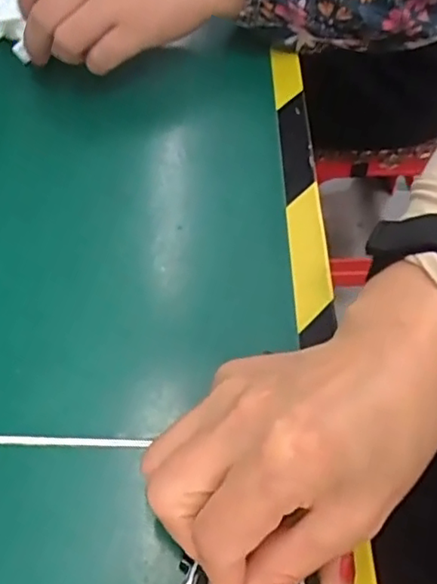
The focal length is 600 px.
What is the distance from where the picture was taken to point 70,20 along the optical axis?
0.328m

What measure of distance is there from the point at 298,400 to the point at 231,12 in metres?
0.259

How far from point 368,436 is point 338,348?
0.136ft

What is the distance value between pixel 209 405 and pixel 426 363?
0.081 metres

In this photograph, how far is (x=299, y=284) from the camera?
1.011ft

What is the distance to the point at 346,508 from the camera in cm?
21.2

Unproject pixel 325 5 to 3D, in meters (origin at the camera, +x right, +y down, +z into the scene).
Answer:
(0.066, -0.176, 0.367)

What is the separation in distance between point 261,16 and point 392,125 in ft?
1.185

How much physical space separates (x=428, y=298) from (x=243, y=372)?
79mm

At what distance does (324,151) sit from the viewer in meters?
0.784

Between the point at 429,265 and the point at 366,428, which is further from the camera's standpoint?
the point at 429,265

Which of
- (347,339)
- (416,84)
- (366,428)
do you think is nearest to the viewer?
(366,428)

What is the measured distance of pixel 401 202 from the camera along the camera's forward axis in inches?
51.63

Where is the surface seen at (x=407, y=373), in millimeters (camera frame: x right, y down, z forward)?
(67, 29, 230)

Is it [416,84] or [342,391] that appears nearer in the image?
[342,391]

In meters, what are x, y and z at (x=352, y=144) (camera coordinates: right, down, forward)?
(0.163, -0.182, 0.750)

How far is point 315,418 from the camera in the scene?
0.674ft

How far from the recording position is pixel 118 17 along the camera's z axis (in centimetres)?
33.1

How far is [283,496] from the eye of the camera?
0.200m

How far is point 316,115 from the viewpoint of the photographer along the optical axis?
2.239ft

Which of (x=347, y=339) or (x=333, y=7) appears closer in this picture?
(x=347, y=339)

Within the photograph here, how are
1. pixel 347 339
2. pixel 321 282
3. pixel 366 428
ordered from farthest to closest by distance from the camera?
pixel 321 282, pixel 347 339, pixel 366 428
